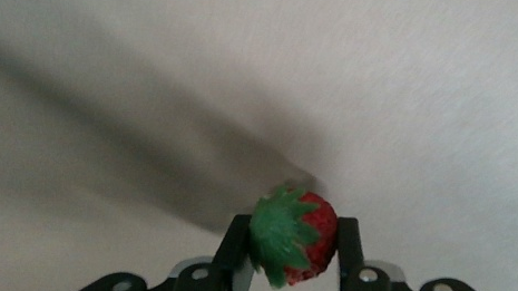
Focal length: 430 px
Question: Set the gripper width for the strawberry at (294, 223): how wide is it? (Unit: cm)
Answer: ~2.8 centimeters

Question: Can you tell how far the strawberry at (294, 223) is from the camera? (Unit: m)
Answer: ~0.138 meters

